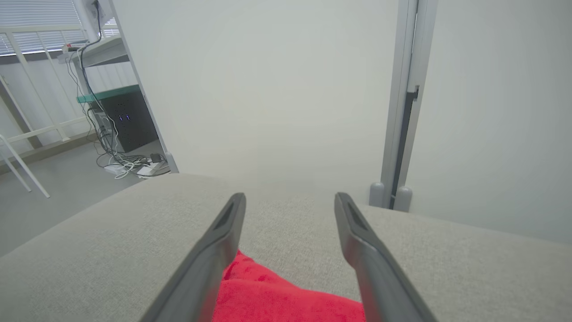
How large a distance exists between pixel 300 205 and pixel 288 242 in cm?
9.7

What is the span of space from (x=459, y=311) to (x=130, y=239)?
40.5cm

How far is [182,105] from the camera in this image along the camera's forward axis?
847mm

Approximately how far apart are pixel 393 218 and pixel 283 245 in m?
0.169

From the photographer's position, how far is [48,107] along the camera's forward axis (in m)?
1.882

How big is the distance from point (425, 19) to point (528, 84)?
8.81 inches

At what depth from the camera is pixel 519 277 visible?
214mm

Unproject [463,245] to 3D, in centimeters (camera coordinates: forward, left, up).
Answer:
(26.3, -21.5, -8.1)

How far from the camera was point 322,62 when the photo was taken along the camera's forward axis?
1.783ft

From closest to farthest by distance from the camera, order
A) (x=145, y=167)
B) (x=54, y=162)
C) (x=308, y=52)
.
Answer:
(x=308, y=52) < (x=145, y=167) < (x=54, y=162)

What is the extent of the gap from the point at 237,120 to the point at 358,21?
1.487ft

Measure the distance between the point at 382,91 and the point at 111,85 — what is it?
2302 mm

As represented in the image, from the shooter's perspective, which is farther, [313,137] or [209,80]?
[209,80]

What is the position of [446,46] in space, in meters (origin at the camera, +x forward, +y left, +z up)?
(0.417, -0.311, 0.258)

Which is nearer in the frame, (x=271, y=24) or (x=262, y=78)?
(x=271, y=24)

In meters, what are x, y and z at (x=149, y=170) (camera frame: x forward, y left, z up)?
(1.428, 0.888, 0.060)

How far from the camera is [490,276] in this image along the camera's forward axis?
0.219m

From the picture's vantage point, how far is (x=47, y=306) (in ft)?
0.770

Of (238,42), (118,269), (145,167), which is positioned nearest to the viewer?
(118,269)

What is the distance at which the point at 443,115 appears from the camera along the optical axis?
0.473m

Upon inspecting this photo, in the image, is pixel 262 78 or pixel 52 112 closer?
pixel 262 78

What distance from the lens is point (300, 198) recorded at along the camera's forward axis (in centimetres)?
39.2

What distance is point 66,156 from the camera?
75.25 inches
